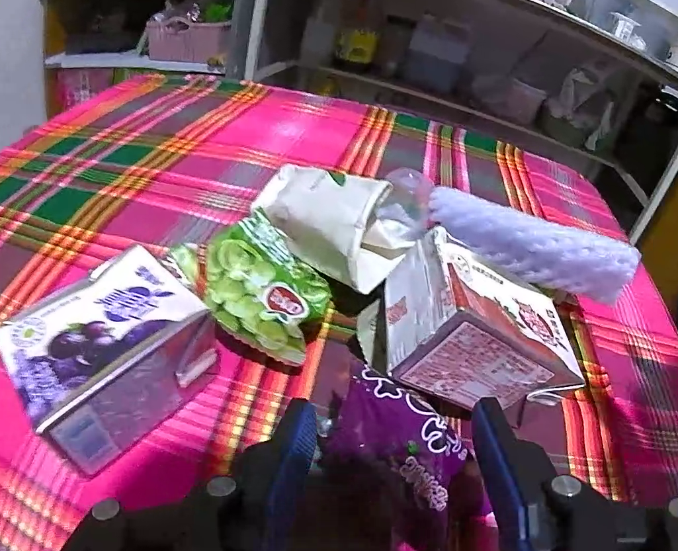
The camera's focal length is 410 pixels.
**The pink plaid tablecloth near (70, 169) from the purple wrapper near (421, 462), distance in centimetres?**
31 cm

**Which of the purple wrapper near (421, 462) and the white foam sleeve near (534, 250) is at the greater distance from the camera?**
The white foam sleeve

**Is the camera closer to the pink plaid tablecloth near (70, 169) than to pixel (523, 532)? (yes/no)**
No

